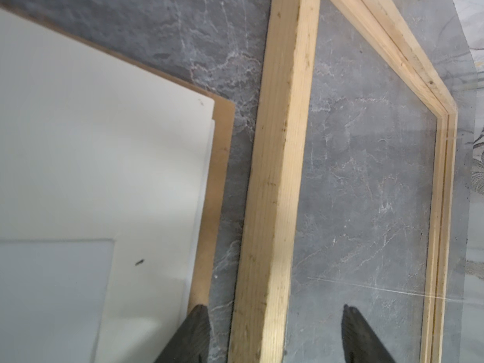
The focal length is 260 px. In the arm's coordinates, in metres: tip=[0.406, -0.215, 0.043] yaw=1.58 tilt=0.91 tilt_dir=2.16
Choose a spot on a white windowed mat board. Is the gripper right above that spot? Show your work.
White windowed mat board: pixel (47, 142)
Where the gripper would land: (223, 290)
Gap right in the picture ≈ -0.058 m
Gap up in the picture ≈ 0.058 m
Picture right, in the arm's axes = (cos(yaw), sin(yaw)) = (cos(1.58), sin(1.58)) = (-0.009, 1.000)
Picture up, in the arm's axes = (-sin(yaw), cos(yaw)) = (-1.000, -0.009)
Move = gap right · picture right + gap up · picture up = -0.058 · (-0.009, 1.000) + 0.058 · (-1.000, -0.009) = (-0.057, -0.059) m
Goal = tip + move = (0.406, -0.215) + (-0.057, -0.059) = (0.349, -0.274) m
Distance to move = √((-0.057)² + (-0.059)²) = 0.082 m
Lined up (within 0.02 m)? 0.082 ≥ 0.02, so no
